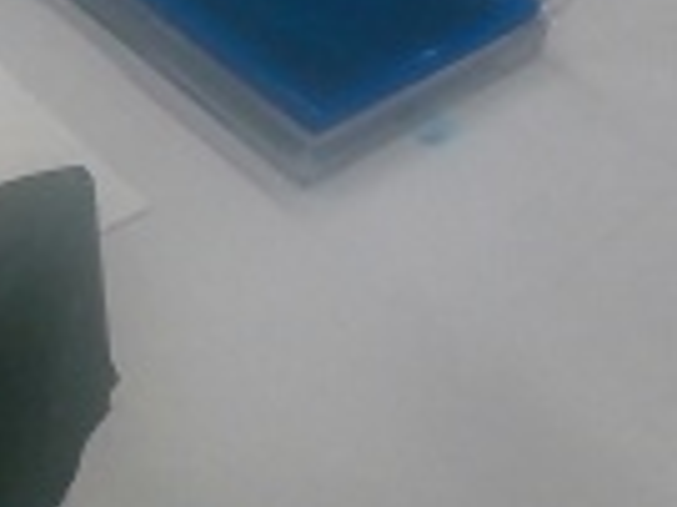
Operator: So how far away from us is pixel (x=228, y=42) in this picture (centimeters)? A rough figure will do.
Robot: 23 centimeters
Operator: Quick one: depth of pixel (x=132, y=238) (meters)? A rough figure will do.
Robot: 0.21 meters
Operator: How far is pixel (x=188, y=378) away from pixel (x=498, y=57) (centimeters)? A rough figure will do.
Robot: 12 centimeters
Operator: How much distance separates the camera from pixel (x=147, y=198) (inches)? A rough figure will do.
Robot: 9 inches
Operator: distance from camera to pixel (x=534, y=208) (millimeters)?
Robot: 238 millimeters
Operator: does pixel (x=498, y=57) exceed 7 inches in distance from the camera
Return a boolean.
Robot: true
